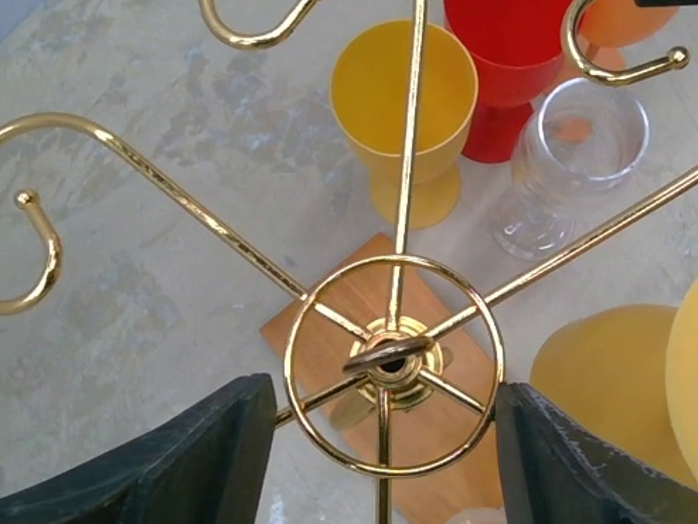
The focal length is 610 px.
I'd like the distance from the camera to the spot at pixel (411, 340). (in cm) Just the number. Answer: 14.7
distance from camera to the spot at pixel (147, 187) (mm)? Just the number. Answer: 524
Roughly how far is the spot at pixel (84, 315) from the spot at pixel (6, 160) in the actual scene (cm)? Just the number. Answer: 15.4
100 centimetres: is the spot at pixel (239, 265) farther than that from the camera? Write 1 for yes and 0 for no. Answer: 0
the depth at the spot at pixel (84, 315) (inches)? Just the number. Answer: 19.9
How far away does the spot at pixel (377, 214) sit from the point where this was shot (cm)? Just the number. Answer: 49.4
